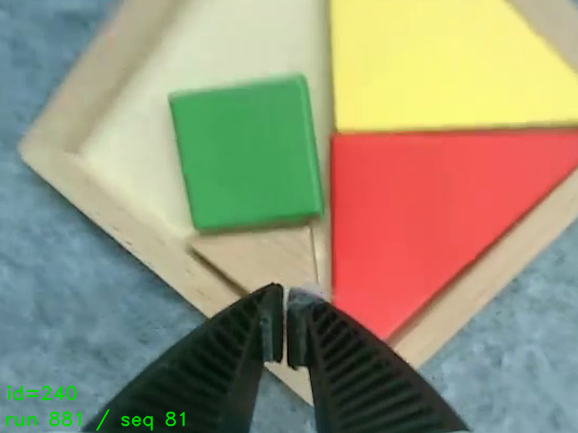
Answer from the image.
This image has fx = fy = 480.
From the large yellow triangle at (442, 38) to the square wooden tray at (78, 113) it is nine centimetres.
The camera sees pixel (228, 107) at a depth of twelve centimetres.
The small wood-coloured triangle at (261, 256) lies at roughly fourteen centimetres from the camera.
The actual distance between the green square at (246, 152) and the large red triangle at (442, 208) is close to five centimetres.
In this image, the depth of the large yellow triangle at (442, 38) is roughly eleven centimetres.
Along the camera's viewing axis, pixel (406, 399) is nine centimetres out.
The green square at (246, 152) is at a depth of twelve centimetres.
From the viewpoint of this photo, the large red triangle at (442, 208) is twelve centimetres away.
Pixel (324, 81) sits thirteen centimetres from the camera.
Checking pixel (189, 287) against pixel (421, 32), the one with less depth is pixel (421, 32).
